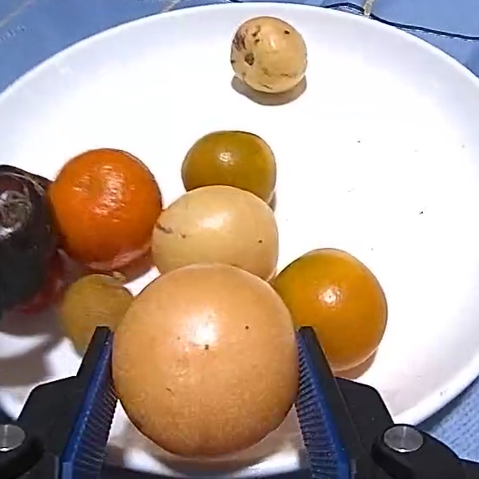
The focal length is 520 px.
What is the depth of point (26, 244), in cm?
16.0
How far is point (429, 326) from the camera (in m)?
0.161
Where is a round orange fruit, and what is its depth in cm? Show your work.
Position in the image: (331, 291)
Endpoints: (297, 258), (376, 349)
Apparent span = sqrt((376 - 297)^2 + (349 - 258)^2) = 121 px
True span: about 3.6 cm
Depth = focal length * true span / apparent span = 520 * 3.6 / 121 = 15.5 cm
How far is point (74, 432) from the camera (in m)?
0.077
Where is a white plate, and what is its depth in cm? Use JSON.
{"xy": [405, 167], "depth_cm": 22.0}
